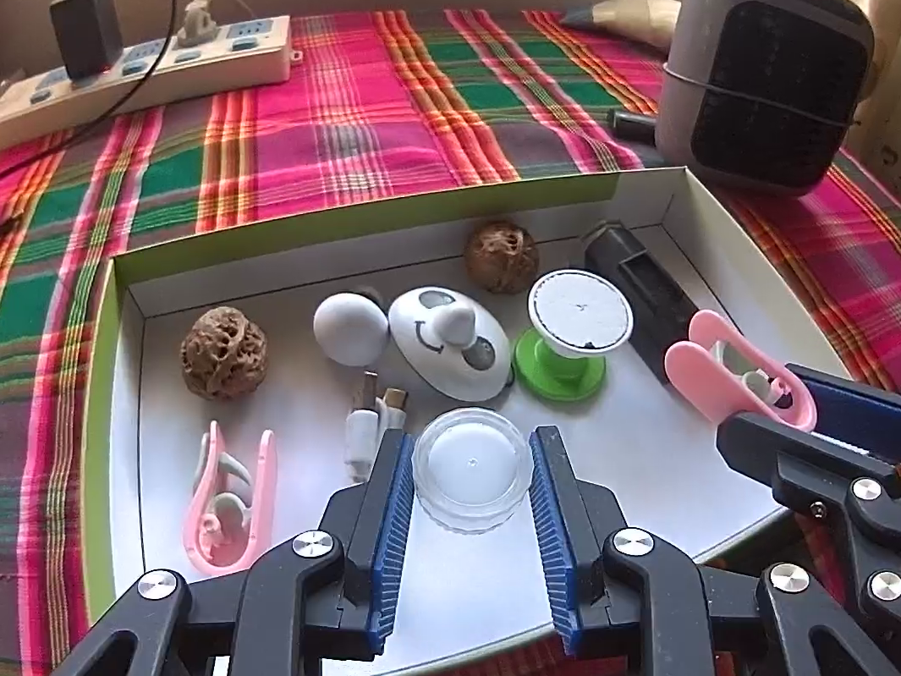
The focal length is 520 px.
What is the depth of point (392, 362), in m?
0.177
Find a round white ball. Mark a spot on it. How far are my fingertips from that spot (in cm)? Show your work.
Where the fingertips would meet: at (467, 446), depth ≈ 13.1 cm
Round white ball: at (348, 321), depth ≈ 16.1 cm
Forward = object depth - fingertip depth = 16.1 - 13.1 = 3.0 cm
Right of the fingertips ≈ -3.7 cm
Down from the fingertips ≈ -3.2 cm
Distance = √(forward² + right² + down²) = √(3.0² + (-3.7)² + (-3.2)²) = 5.7 cm
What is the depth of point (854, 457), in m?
0.095
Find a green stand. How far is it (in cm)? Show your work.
Pixel: (560, 378)
Edges: (513, 353), (597, 388)
Apparent size = √((597 - 513)² + (388 - 353)²) = 91 px
Real size ≈ 3.2 cm
Distance from the camera = focal length · real size / apparent size = 520 · 3.2 / 91 = 18.3 cm
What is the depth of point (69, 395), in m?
0.154
